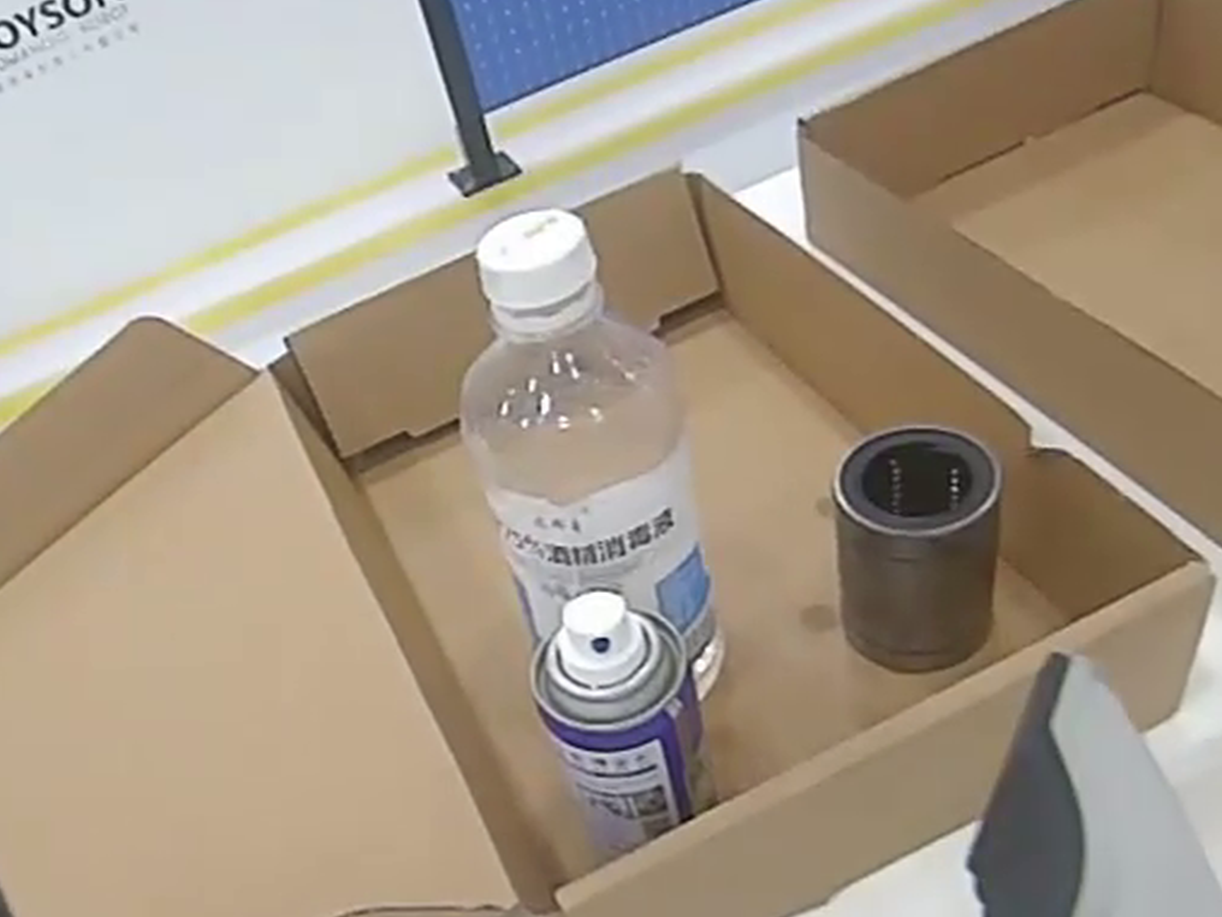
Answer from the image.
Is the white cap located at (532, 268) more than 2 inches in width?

Nope.

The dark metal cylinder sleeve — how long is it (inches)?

3.2 inches.

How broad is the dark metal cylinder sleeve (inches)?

1.9 inches.

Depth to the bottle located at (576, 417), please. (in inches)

12.5 inches.

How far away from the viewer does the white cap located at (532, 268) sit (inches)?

11.7 inches.

